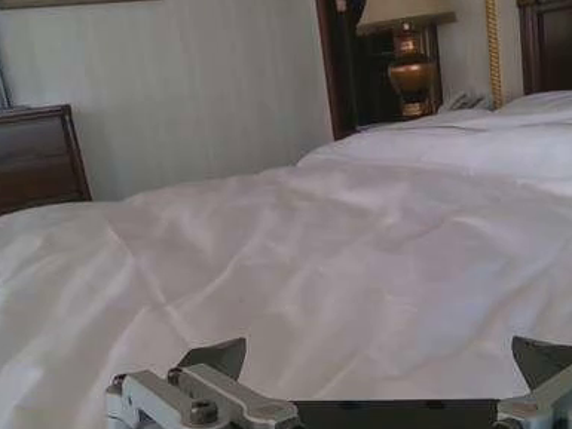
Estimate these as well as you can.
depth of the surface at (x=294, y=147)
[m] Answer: 3.785 m
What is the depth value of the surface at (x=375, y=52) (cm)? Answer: 366.3 cm
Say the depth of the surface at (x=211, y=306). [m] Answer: 0.575 m
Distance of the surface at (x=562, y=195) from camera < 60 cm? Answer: No
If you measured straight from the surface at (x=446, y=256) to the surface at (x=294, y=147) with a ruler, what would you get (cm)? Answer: 320.2 cm
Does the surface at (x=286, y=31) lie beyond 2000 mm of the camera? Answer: Yes
